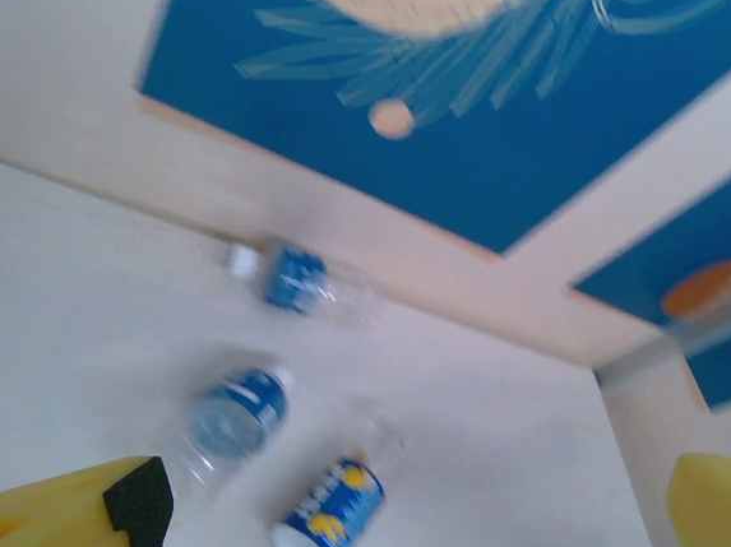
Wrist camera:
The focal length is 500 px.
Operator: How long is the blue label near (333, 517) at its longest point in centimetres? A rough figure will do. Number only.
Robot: 7
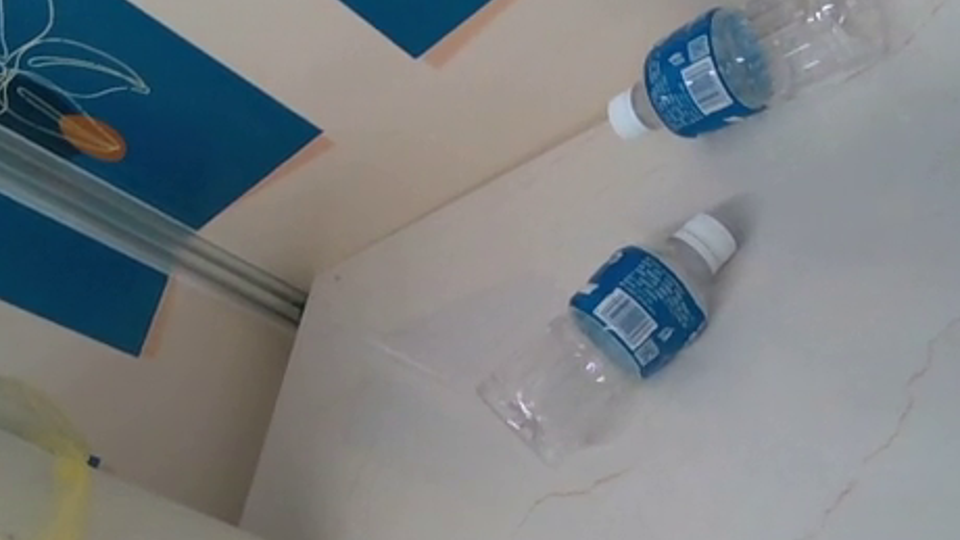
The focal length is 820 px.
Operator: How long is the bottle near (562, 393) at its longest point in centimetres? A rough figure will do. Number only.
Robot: 16
